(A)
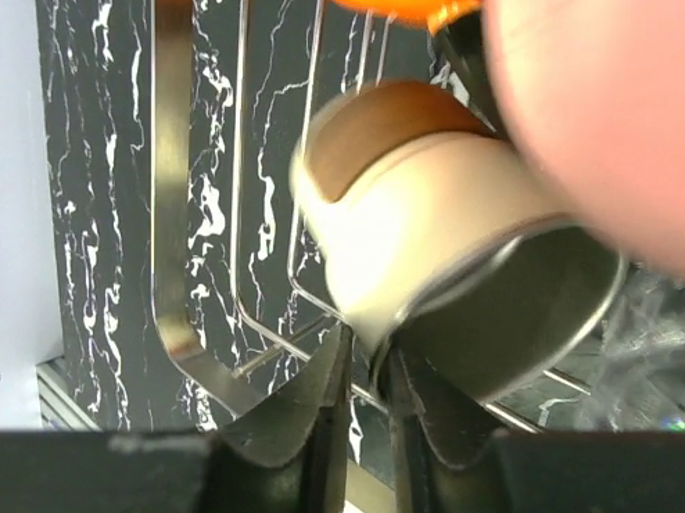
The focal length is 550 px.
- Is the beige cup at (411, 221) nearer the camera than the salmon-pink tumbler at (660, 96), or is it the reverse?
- The salmon-pink tumbler
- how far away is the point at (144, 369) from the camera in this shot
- 47.3 cm
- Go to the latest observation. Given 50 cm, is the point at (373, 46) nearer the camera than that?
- Yes
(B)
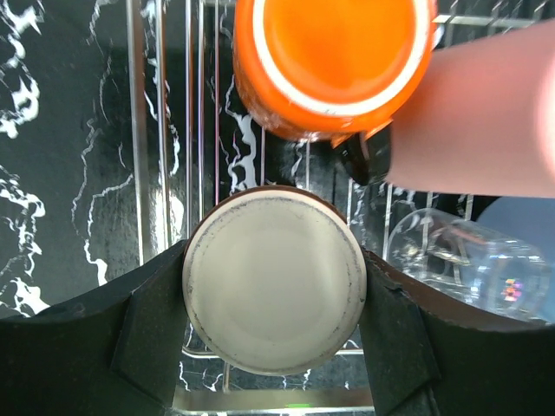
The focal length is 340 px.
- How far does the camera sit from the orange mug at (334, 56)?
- 13.5 cm
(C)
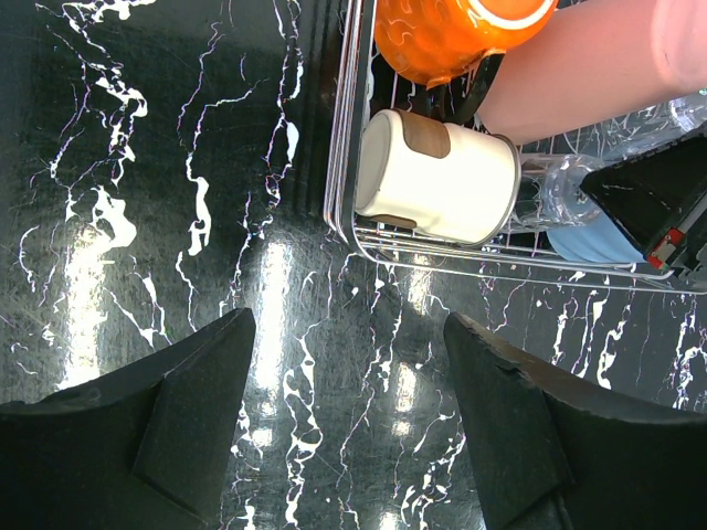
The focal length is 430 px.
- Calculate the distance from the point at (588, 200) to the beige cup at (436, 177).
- 11.9 cm
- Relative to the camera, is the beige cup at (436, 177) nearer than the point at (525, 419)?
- No
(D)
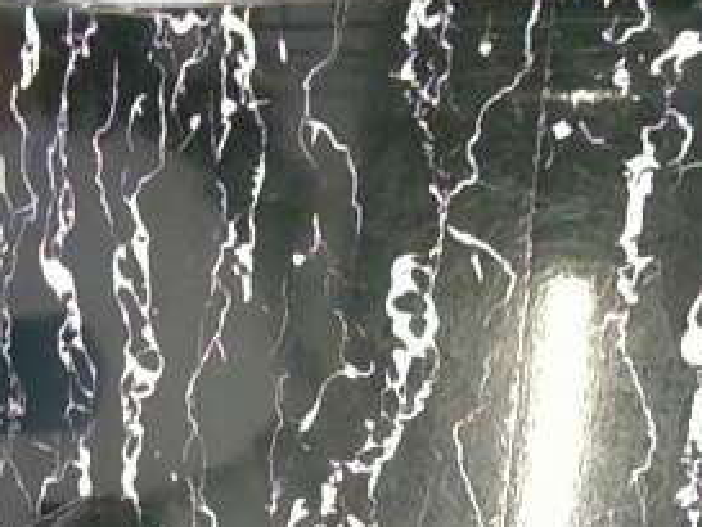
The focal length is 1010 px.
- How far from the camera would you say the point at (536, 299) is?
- 40.8 cm
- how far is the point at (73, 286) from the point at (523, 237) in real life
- 25.9 cm
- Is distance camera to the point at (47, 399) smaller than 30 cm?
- No
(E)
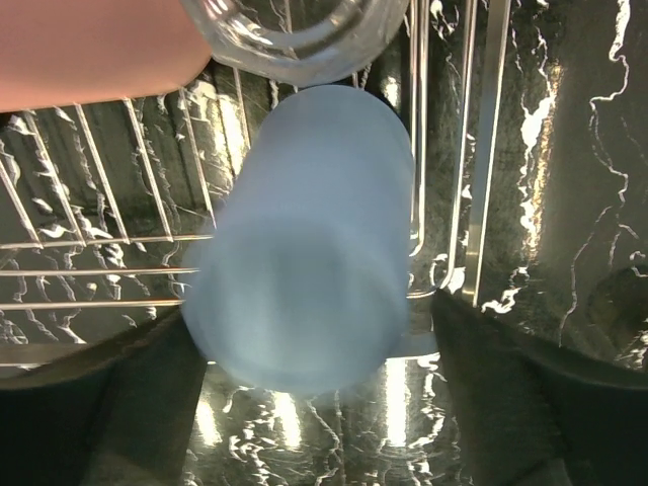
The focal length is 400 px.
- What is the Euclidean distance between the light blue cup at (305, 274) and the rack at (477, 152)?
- 18.0 cm
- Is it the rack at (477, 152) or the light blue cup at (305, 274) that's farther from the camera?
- The rack
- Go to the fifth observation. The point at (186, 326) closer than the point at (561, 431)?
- No
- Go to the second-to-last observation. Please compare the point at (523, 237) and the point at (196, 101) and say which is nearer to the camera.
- The point at (523, 237)
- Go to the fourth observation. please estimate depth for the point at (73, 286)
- 55.0 cm
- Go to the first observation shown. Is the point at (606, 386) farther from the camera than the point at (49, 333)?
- No
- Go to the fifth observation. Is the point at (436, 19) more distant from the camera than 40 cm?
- No
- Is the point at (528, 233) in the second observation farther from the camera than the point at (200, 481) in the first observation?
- Yes
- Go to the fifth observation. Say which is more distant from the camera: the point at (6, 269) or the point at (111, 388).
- The point at (6, 269)
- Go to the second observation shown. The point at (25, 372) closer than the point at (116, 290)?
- Yes
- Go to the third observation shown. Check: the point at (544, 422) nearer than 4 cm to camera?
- No
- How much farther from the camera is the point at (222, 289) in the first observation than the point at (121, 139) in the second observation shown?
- 13.3 cm
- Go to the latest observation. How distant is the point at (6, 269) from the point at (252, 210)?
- 30.6 cm
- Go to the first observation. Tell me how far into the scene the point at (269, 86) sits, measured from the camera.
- 30.1 cm
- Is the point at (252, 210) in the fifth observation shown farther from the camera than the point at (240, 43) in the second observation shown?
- No
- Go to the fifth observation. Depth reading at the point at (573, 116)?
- 22.2 cm
